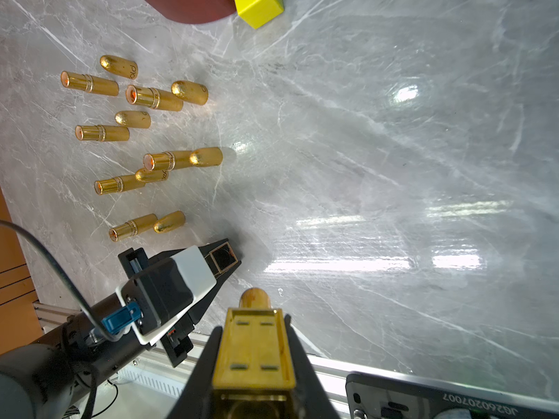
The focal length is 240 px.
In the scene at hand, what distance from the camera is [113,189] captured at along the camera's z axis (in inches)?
10.57

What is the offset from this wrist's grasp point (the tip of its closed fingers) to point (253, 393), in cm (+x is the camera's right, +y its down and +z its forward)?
(0.3, -0.2, -3.1)

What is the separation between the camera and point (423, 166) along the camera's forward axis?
188 millimetres

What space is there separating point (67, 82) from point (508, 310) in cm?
45.4

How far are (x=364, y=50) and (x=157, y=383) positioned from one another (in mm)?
543

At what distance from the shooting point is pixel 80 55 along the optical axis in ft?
0.992

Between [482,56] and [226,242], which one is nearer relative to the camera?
[482,56]

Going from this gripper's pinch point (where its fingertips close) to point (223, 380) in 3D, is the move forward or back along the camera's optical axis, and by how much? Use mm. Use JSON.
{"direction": "back", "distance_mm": 31}

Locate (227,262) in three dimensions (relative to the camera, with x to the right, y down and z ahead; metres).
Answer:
(-0.058, 0.054, 0.255)

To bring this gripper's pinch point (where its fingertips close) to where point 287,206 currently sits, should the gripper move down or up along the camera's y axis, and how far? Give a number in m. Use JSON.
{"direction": "up", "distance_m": 0.052}

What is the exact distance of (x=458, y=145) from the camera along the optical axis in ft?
0.583

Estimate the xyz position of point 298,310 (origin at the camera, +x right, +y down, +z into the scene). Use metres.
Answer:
(0.019, 0.101, 0.259)

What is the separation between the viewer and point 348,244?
22.2 cm

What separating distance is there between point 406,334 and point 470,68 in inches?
7.72

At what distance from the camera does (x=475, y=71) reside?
0.165 m

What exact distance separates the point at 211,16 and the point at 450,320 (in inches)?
12.69

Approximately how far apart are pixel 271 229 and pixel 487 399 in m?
0.214

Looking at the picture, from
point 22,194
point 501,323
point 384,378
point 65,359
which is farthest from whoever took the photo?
point 22,194

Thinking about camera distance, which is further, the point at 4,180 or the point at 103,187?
the point at 4,180

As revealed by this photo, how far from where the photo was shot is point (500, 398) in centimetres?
20.6

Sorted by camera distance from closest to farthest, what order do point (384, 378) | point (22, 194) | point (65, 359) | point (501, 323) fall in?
1. point (65, 359)
2. point (501, 323)
3. point (384, 378)
4. point (22, 194)

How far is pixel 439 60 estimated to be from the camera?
6.71 inches

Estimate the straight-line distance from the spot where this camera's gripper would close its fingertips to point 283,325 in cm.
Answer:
1.7

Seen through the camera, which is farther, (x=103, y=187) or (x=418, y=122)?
(x=103, y=187)

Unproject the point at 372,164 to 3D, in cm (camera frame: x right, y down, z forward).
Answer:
(7.4, -3.4, 20.0)

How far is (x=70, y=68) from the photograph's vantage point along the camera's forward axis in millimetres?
316

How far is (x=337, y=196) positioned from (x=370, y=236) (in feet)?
0.140
